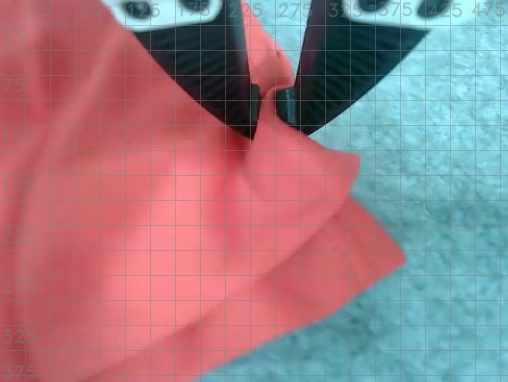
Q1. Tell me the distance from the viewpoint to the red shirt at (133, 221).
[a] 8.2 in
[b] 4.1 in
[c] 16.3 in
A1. b

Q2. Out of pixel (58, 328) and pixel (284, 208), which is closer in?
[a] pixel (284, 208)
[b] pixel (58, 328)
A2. b

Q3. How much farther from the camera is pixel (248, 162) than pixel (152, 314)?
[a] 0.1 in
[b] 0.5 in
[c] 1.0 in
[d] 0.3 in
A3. c

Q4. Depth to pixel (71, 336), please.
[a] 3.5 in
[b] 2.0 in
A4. a

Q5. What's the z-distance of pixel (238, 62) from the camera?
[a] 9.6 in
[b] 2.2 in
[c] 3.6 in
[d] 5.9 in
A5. c

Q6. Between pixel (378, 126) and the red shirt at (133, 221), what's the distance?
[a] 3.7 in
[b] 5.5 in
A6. a

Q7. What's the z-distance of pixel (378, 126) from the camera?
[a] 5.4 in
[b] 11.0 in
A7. a

